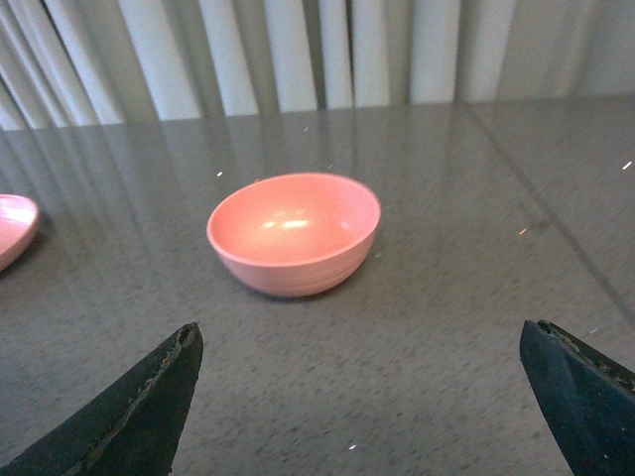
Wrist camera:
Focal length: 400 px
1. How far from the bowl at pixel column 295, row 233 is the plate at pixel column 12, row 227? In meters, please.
0.324 m
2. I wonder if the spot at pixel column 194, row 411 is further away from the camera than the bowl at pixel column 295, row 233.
no
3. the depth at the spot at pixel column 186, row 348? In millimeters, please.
90 mm
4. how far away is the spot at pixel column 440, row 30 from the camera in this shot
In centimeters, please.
62.3 cm
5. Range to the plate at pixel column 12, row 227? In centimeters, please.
43.7 cm
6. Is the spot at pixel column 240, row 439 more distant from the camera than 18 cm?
yes
